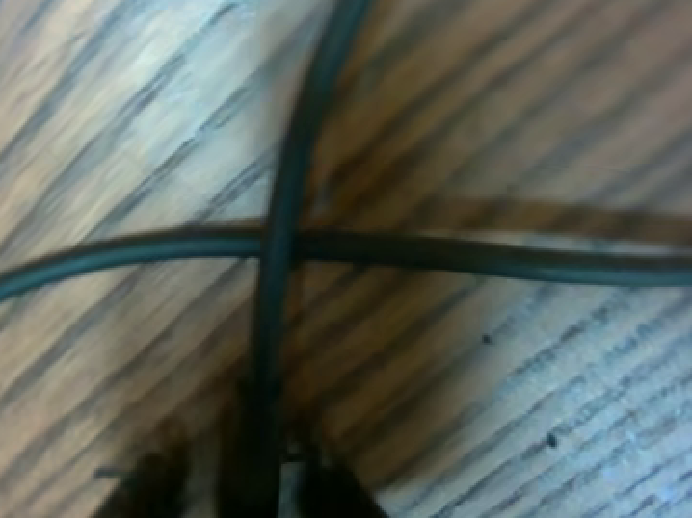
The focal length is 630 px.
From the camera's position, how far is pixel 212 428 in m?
0.095

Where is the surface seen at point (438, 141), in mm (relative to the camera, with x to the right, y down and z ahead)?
(11, -15, 83)

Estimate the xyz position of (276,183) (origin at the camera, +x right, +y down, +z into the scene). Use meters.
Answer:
(-0.010, -0.010, 0.084)

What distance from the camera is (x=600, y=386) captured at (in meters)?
0.092

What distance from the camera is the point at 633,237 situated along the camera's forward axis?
86 millimetres

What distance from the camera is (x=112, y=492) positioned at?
0.099 m

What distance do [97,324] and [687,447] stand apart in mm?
86

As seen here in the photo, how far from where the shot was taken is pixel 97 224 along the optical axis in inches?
3.41

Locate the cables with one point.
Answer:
[280,207]

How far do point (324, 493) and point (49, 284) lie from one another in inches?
1.98

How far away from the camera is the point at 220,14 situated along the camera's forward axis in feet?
0.258

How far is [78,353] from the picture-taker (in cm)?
9.2

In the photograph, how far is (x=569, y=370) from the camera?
91mm

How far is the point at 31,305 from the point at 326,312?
0.045 m

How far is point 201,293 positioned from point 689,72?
0.068 meters
